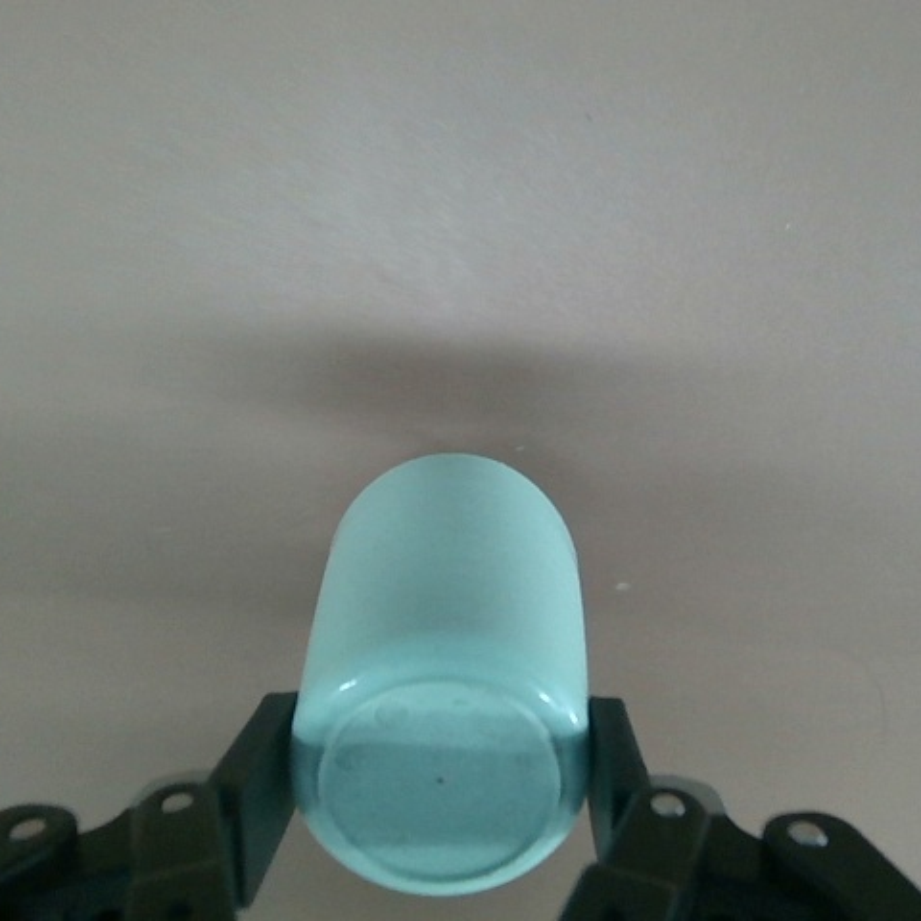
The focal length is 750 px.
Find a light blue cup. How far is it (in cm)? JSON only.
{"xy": [440, 724], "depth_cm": 13.2}
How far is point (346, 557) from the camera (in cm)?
17.8
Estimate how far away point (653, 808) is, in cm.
11.2
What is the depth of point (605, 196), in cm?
28.4
